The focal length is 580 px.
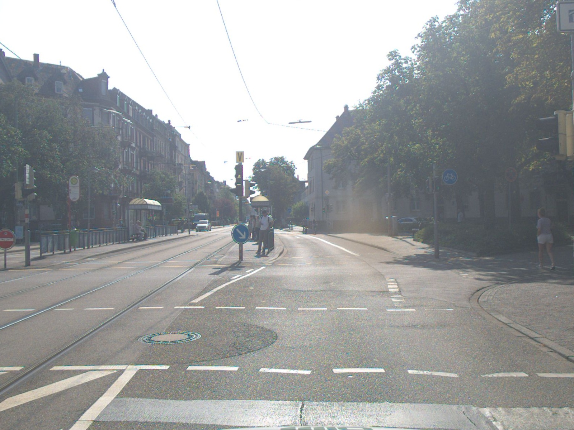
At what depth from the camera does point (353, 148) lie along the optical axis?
74523 mm

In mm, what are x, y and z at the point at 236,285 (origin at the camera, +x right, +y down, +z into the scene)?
(-1155, 1531, 13251)

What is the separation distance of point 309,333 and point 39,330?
3769mm

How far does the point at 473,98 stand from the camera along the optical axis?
88.0 ft

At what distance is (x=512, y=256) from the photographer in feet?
69.8

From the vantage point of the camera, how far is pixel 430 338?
7.29 metres

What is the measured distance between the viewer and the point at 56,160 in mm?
46336

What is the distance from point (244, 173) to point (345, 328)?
1331 centimetres

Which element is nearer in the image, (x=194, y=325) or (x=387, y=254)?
(x=194, y=325)

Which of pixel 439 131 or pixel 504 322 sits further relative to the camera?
pixel 439 131

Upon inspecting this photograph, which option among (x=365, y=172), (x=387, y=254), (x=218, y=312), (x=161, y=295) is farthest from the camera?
(x=365, y=172)

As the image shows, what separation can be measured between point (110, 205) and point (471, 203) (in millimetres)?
44040

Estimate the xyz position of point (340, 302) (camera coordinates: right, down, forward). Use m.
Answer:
(0.97, 1.52, 10.52)

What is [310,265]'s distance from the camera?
62.1ft

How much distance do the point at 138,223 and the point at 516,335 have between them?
36133 mm

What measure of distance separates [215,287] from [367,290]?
333 cm

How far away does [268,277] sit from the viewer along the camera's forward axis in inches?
590

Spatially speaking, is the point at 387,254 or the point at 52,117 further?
the point at 52,117

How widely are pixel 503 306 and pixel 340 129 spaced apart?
69015 millimetres

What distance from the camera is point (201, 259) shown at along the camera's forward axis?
22.1 m

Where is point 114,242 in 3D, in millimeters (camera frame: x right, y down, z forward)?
(-10544, 1616, 35665)

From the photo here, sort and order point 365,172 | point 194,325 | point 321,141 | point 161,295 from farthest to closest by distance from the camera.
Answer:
point 321,141 → point 365,172 → point 161,295 → point 194,325

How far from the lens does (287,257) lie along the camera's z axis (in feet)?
77.0
